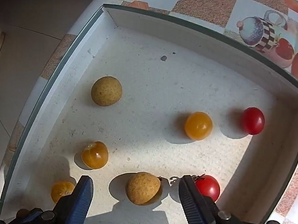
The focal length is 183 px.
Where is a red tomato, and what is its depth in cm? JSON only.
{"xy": [208, 187], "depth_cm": 11.3}
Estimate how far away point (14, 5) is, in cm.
150.8
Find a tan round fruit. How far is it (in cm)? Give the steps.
Position in the image: (142, 187)
Endpoints: (127, 181), (155, 195)
Size in the image = sqrt((155 - 127)**2 + (195 - 181)**2) = 31 px
Real size ~ 2.2 cm
Depth = focal length * real size / size in the image = 183 * 2.2 / 31 = 13.0 cm
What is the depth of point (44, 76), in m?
0.203
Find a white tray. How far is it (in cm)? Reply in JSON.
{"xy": [253, 61], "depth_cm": 10.7}
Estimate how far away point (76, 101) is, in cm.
18.1
